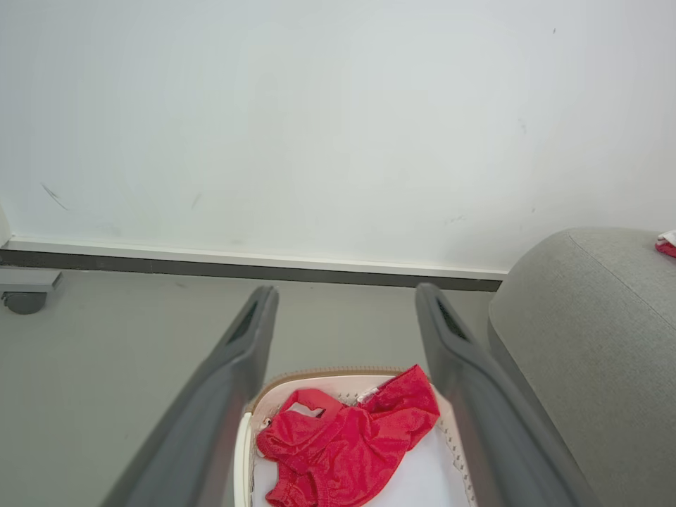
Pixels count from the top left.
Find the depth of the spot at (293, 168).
The depth is 691mm.
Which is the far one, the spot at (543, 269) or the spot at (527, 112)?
That's the spot at (527, 112).
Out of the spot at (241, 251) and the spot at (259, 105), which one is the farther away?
The spot at (241, 251).
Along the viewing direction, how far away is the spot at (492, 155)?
I'd say 729mm.
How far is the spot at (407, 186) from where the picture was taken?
About 746mm from the camera.
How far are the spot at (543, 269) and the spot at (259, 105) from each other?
About 568mm, straight-line.
